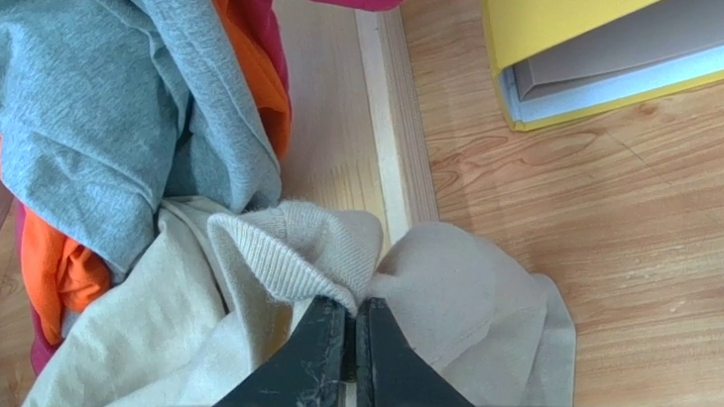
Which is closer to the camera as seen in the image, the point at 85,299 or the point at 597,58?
the point at 597,58

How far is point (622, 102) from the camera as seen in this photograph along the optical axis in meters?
0.374

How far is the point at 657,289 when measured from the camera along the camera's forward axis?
1.097 ft

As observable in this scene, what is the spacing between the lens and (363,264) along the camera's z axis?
148mm

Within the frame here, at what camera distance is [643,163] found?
35.9 centimetres

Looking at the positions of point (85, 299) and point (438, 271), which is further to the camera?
point (85, 299)

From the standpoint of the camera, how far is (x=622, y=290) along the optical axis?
0.342 meters

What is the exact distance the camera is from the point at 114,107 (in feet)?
1.217

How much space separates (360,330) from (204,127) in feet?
1.076

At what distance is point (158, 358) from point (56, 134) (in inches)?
5.63

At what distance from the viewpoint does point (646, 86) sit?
369mm

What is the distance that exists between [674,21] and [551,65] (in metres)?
0.071

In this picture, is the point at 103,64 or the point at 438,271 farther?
the point at 103,64

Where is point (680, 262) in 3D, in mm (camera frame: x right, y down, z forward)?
(167, 31, 333)

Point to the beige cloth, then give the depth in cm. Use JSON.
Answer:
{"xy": [179, 332], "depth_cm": 37.4}

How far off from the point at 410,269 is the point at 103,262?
0.997 ft

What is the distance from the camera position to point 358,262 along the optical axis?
0.147 m

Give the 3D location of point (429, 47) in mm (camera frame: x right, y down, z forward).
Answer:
(47, -107, 446)
